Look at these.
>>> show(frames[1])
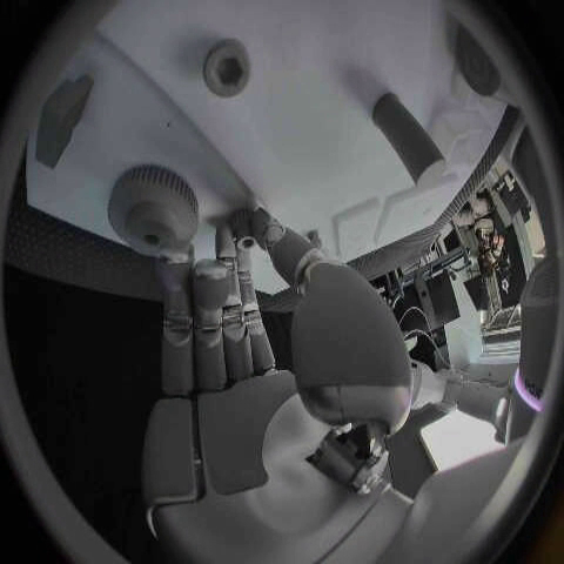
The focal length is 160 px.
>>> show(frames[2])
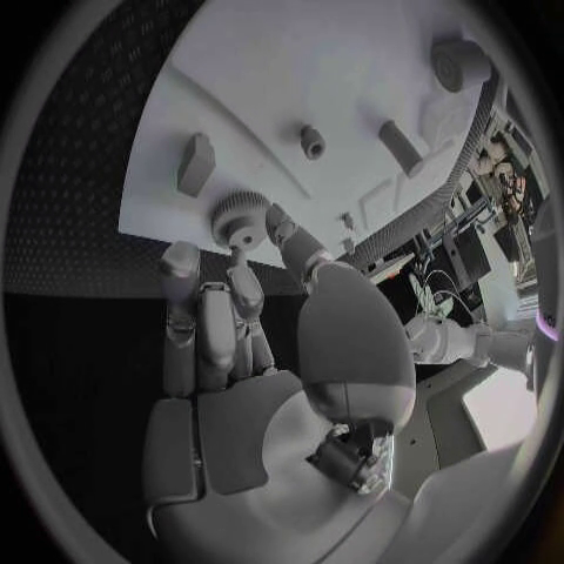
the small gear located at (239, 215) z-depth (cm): 12.3
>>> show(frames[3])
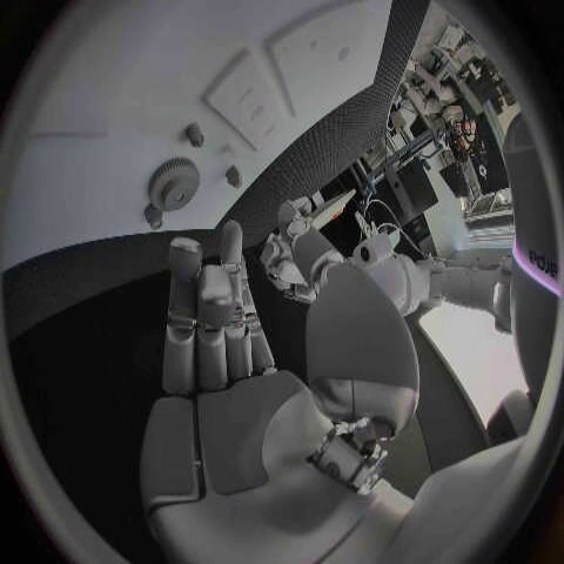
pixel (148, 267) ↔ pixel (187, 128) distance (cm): 23.8
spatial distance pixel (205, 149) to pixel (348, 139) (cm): 36.6
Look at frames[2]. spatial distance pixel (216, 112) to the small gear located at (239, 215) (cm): 6.7
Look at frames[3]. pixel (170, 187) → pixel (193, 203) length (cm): 7.9
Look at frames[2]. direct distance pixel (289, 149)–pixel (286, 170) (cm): 2.9
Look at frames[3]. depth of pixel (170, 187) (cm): 13.1
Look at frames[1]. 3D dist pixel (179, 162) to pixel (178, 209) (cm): 2.1
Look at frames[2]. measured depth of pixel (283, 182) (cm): 12.7
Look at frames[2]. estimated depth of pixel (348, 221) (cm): 20.1
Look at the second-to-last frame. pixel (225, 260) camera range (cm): 20.3
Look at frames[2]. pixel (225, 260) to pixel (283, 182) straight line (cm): 11.6
